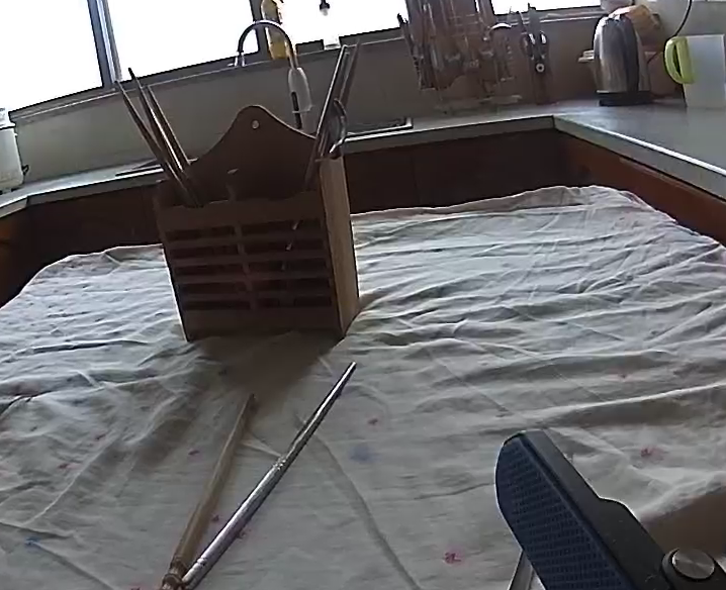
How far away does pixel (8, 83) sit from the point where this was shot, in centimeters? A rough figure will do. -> 219
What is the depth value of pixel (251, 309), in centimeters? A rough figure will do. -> 50
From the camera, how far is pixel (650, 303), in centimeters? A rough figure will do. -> 45
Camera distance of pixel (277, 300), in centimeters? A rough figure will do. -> 49
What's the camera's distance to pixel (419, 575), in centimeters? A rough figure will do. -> 24
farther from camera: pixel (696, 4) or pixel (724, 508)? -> pixel (696, 4)
